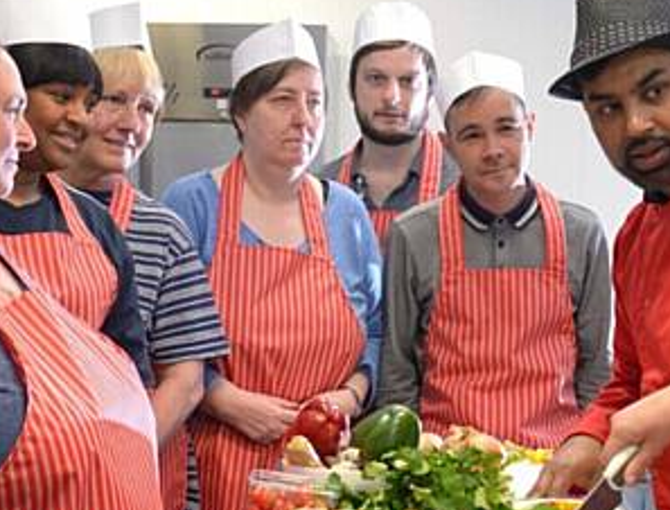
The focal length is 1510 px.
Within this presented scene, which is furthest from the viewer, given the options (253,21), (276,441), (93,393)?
(253,21)

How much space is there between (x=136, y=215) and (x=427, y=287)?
614 mm

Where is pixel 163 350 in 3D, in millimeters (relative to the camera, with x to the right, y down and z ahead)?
(-295, 165, 2596)

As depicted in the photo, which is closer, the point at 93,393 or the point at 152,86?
the point at 93,393

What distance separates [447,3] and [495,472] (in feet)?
14.5

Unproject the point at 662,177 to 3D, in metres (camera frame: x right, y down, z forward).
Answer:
(0.44, -0.10, 2.05)

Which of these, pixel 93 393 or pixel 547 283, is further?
pixel 547 283

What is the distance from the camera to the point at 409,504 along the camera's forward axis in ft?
6.34

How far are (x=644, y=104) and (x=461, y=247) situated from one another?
95cm

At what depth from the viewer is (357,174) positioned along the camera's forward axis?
363cm

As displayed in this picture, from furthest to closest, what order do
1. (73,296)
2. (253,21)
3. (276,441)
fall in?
(253,21) → (276,441) → (73,296)

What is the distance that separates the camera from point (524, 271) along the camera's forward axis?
2.92 metres

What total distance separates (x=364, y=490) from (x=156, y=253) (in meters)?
0.76

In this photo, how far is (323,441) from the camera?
2425 mm

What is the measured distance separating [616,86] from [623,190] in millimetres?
4294

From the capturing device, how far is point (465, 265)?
293 centimetres

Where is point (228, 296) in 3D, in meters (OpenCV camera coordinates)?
(-0.20, 0.08, 2.85)

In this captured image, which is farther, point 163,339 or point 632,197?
point 632,197

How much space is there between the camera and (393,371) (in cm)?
294

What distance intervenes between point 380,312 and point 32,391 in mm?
1345

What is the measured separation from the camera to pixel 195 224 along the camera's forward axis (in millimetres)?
2930

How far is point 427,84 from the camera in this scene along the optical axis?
353 cm

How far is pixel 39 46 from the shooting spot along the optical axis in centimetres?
237
